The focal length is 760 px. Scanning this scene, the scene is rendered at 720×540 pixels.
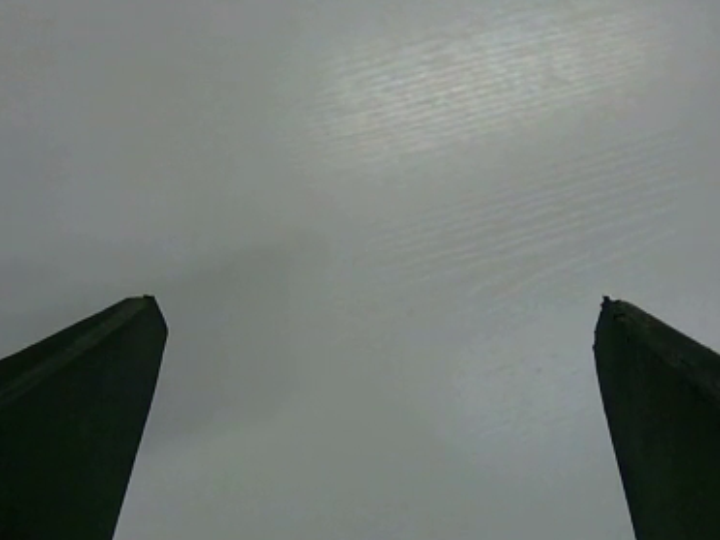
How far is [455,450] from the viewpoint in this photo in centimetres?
36.3

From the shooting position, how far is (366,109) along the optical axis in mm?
329

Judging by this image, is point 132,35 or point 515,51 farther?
point 515,51

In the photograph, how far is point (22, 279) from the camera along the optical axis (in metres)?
0.32

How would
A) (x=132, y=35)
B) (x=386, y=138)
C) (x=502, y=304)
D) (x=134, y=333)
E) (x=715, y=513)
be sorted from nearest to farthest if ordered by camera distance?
(x=715, y=513) → (x=134, y=333) → (x=132, y=35) → (x=386, y=138) → (x=502, y=304)

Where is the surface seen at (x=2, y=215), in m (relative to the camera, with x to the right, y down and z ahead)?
(-0.142, -0.022, 0.310)

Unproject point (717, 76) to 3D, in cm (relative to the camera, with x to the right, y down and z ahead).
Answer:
(17.5, -9.5, 35.6)

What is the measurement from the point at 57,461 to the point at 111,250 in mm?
220

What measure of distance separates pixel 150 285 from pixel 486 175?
0.509 feet

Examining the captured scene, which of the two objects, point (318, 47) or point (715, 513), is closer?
point (715, 513)

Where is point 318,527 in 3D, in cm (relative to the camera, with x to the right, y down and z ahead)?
(-1.8, 11.7, 35.6)

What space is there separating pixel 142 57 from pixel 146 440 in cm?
16.2

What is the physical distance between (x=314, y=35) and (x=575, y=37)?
0.12m

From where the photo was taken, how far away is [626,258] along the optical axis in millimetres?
363

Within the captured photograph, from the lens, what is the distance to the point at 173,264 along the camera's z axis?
32.5cm

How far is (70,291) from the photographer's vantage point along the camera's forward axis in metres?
0.32

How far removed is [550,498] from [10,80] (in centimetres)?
30.7

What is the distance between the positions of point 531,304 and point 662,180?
8.9 cm

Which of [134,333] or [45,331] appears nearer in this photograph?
[134,333]

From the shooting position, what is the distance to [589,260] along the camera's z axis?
1.180 ft

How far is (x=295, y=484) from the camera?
351 millimetres

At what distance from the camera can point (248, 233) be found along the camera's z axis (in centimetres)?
32.9

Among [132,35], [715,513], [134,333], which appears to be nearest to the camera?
[715,513]
